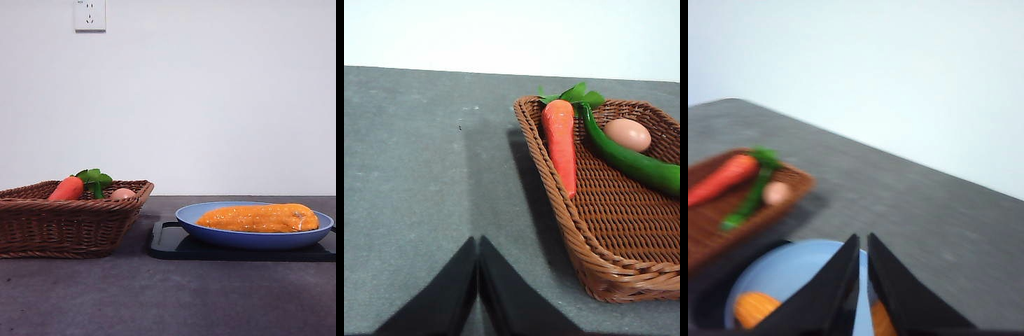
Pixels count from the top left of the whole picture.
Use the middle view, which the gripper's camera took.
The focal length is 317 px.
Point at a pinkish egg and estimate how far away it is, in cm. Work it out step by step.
Pixel: (627, 135)
Endpoints: (608, 123), (650, 144)
Size in pixels = √((650 − 608)² + (144 − 123)²) = 47 px
Real size ≈ 5.7 cm
Distance from the camera = focal length × real size ÷ size in pixels = 317 × 5.7 ÷ 47 = 38.4 cm
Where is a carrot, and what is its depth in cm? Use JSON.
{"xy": [560, 144], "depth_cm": 35.1}
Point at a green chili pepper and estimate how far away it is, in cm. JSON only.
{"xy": [630, 160], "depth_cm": 36.1}
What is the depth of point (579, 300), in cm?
24.4
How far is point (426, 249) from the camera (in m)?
0.278
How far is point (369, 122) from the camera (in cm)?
48.0
